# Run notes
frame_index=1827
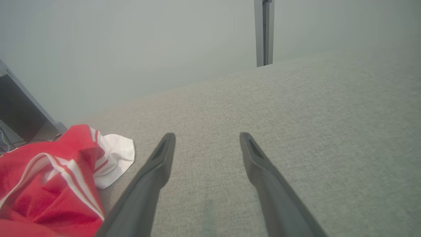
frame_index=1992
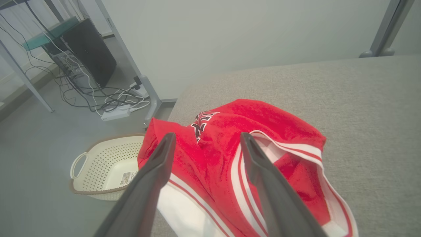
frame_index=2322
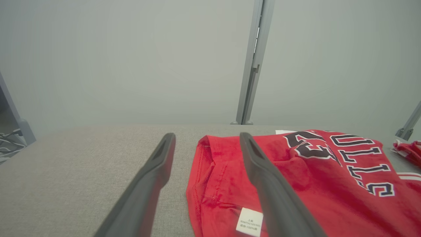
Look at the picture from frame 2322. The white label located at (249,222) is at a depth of 17.6 centimeters.
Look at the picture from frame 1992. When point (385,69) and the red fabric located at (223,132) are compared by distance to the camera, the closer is the red fabric located at (223,132).
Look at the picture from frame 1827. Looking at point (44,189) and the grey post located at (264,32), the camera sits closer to point (44,189).
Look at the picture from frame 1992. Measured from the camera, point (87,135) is 94.9 centimeters away.
